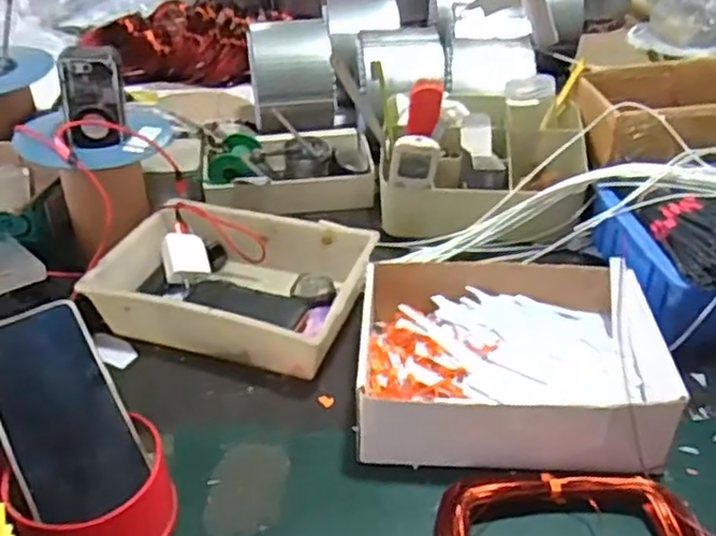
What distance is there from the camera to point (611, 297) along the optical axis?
0.644 metres

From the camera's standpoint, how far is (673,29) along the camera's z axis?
1.349 metres

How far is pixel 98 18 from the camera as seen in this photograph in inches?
58.64

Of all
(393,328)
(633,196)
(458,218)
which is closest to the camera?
(393,328)

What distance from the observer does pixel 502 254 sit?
0.798m

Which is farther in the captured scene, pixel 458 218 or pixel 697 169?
pixel 458 218

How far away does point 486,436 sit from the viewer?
0.542 metres

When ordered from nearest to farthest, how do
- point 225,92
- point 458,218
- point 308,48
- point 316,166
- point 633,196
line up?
1. point 633,196
2. point 458,218
3. point 316,166
4. point 308,48
5. point 225,92

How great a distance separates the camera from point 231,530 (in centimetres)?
52.3

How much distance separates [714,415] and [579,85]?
0.439 m

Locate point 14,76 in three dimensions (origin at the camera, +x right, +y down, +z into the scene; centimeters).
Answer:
(-43.6, -24.3, 91.4)

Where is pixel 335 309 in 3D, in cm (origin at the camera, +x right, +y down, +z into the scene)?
(-2.0, 3.7, 64.0)

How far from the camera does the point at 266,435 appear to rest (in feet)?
1.951

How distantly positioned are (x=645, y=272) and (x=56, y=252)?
2.058ft

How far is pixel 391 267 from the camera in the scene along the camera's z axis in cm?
66.5

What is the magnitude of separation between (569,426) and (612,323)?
0.153 metres

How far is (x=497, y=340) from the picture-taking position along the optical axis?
609 mm

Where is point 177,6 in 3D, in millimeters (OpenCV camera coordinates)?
(-350, -507, 1391)

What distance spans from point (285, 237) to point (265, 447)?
248 mm

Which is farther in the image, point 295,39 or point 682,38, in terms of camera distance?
point 682,38

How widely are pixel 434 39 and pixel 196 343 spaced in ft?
1.779

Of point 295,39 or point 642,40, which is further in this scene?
point 642,40

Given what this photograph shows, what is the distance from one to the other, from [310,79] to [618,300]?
543mm
